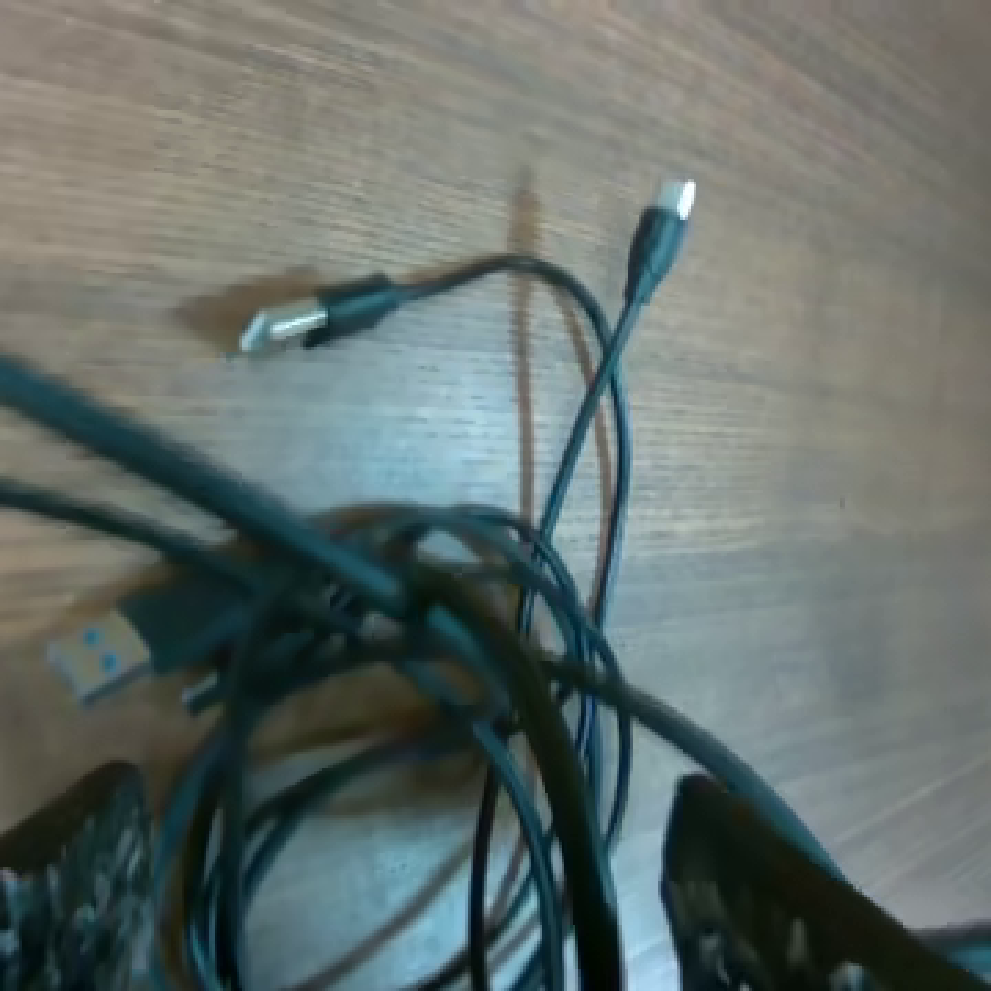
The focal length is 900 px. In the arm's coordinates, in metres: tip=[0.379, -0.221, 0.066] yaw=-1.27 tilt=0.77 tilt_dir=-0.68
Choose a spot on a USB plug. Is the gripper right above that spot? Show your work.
USB plug: at (100, 656)
Where the gripper would land: (132, 668)
Error right in the picture ≈ -0.005 m
Error up in the picture ≈ 0.003 m
Picture right, in the arm's axes = (cos(yaw), sin(yaw)) = (cos(-1.27), sin(-1.27)) = (0.296, -0.955)
Picture up, in the arm's axes = (-sin(yaw), cos(yaw)) = (0.955, 0.296)
Move = error right × picture right + error up × picture up = -0.005 × (0.296, -0.955) + 0.003 × (0.955, 0.296) = (0.001, 0.006) m
New position = tip + move = (0.379, -0.221) + (0.001, 0.006) = (0.380, -0.215) m
Length of the move = √(0.001² + 0.006²) = 0.006 m
Lined up (within 0.02 m)? 0.006 < 0.02, so yes
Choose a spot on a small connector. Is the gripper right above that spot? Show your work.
Small connector: at (667, 205)
Where the gripper would land: (132, 668)
Error right in the picture ≈ 0.148 m
Error up in the picture ≈ 0.105 m
Picture right, in the arm's axes = (cos(yaw), sin(yaw)) = (cos(-1.27), sin(-1.27)) = (0.296, -0.955)
Picture up, in the arm's axes = (-sin(yaw), cos(yaw)) = (0.955, 0.296)
Move = error right × picture right + error up × picture up = 0.148 × (0.296, -0.955) + 0.105 × (0.955, 0.296) = (0.144, -0.110) m
New position = tip + move = (0.379, -0.221) + (0.144, -0.110) = (0.523, -0.331) m
Length of the move = √(0.144² + (-0.110)²) = 0.181 m
Lined up (within 0.02 m)? 0.181 ≥ 0.02, so no
